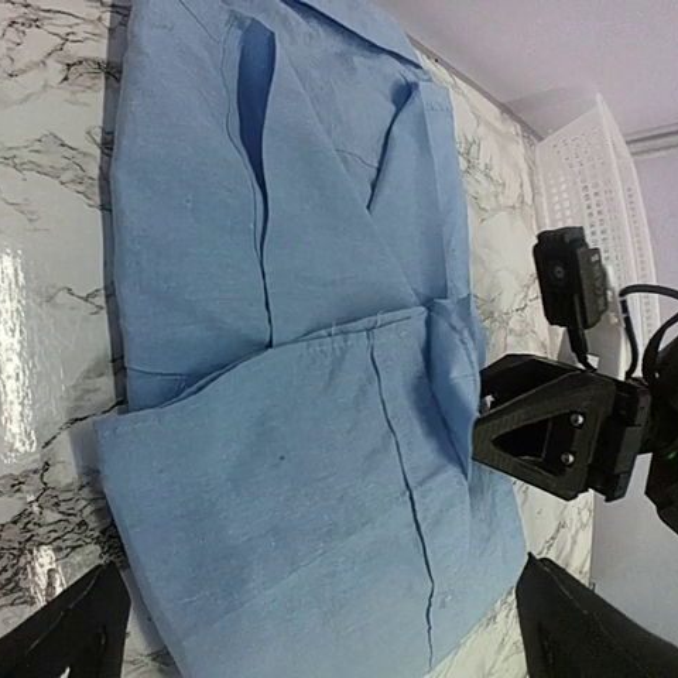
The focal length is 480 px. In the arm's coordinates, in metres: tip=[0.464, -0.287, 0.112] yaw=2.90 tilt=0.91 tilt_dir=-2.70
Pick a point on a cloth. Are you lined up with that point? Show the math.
Cloth: pixel (314, 526)
Where the gripper would land, going straight down: (158, 521)
Offset right in the image ~ 0.066 m
Offset up in the image ~ -0.010 m
Image right, in the arm's axes = (cos(yaw), sin(yaw)) = (cos(2.90), sin(2.90)) = (-0.971, 0.239)
Image up, in the arm's axes = (-sin(yaw), cos(yaw)) = (-0.239, -0.971)
Move = offset right * image right + offset up * image up = 0.066 * (-0.971, 0.239) + (-0.010) * (-0.239, -0.971) = (-0.062, 0.025) m
New position = tip + move = (0.464, -0.287) + (-0.062, 0.025) = (0.402, -0.262) m
Distance to move = sqrt((-0.062)**2 + 0.025**2) = 0.067 m
Lined up (within 0.02 m)? 0.067 >= 0.02, so no
